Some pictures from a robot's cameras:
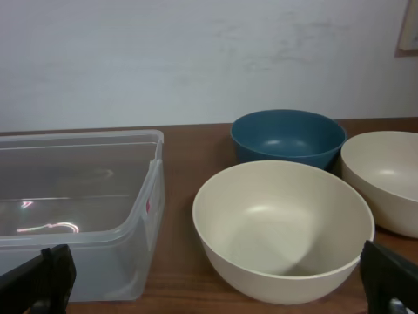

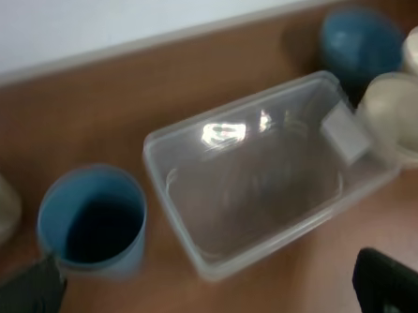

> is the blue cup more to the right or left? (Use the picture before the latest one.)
right
